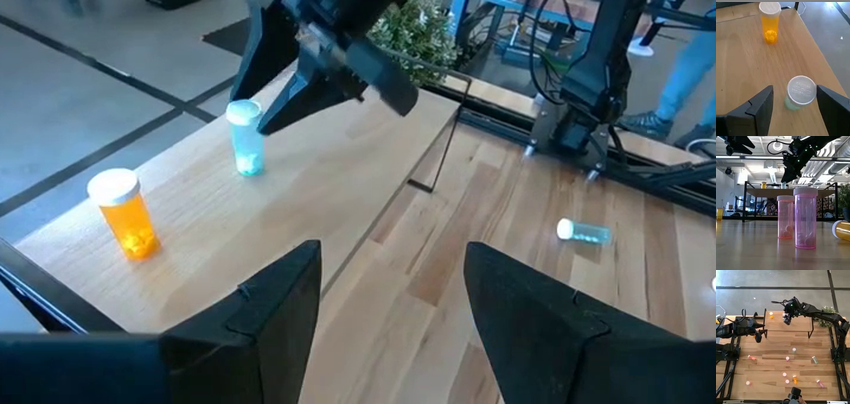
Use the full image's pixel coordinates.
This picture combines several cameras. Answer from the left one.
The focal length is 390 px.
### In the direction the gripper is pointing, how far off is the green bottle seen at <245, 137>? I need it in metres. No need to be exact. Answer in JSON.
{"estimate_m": 0.21}

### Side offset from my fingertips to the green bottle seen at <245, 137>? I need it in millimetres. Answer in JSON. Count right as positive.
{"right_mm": -107}

